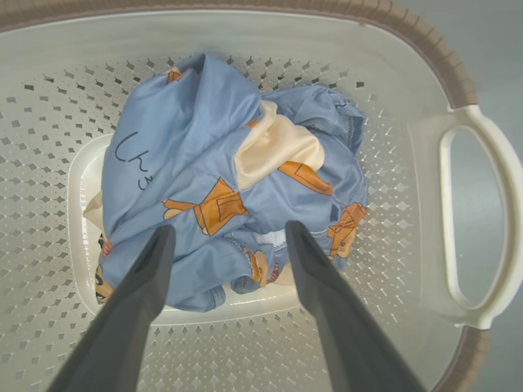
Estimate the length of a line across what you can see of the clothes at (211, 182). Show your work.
Real span ≈ 18.2 cm
Endpoints: (101, 173), (367, 197)
Apparent span = √((367 - 101)² + (197 - 173)²) = 267 px
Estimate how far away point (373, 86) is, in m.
0.175
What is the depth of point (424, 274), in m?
0.164
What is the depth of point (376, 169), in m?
0.201
